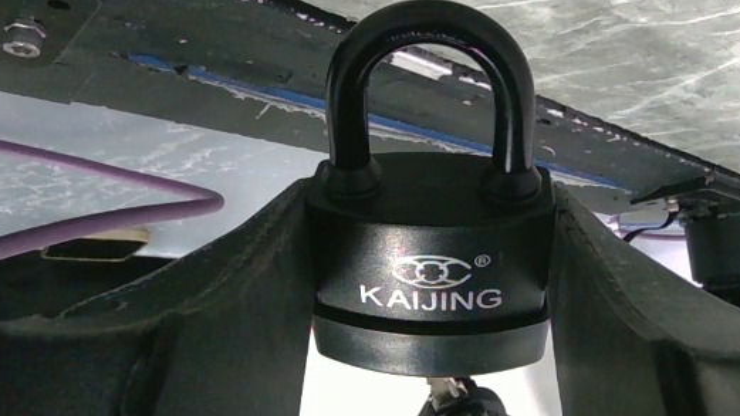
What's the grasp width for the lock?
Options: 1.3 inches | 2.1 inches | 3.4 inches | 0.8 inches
2.1 inches
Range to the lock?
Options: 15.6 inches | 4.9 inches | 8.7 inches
4.9 inches
